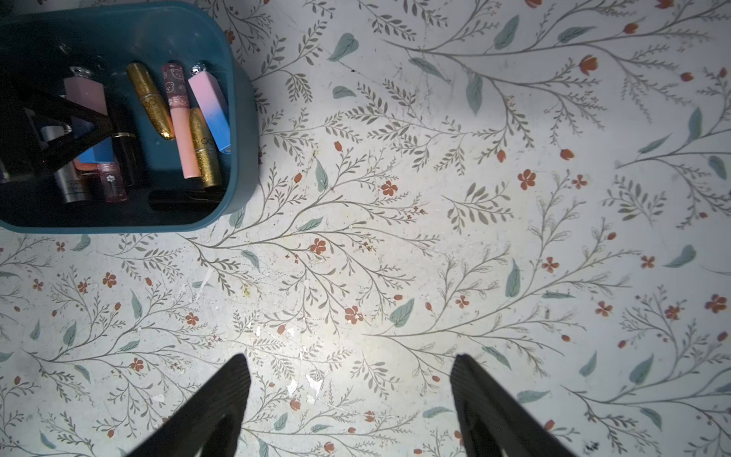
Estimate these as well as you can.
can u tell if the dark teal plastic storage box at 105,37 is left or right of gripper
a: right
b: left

b: left

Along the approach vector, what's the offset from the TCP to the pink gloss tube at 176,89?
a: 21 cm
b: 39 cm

a: 21 cm

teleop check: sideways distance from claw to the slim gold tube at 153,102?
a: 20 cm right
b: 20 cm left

b: 20 cm left

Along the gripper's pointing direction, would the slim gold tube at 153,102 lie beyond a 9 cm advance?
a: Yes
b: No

a: Yes

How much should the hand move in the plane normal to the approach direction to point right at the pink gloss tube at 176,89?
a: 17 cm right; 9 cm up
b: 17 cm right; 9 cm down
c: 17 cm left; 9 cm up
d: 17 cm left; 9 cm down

c: 17 cm left; 9 cm up

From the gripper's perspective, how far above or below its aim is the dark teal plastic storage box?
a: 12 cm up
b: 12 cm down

a: 12 cm up

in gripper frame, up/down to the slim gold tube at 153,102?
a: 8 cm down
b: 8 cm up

b: 8 cm up

